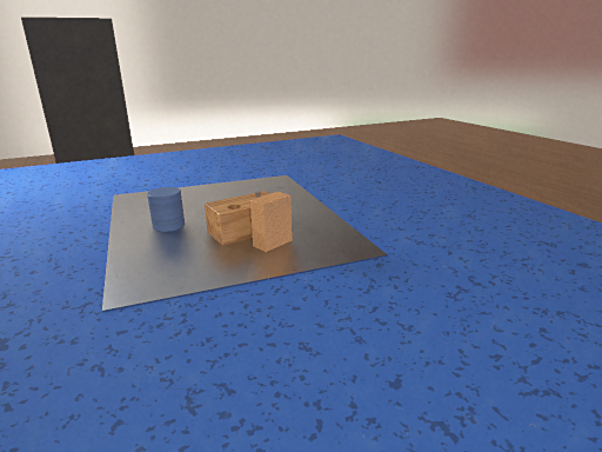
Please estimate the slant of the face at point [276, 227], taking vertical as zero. 0°
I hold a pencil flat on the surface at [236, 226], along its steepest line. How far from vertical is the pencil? 0°
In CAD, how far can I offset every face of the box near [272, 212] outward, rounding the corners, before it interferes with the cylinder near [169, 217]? 14 centimetres
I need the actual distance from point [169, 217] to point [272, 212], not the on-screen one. 18 centimetres
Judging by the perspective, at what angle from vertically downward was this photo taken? 67°
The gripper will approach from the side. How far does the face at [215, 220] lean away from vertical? 1°
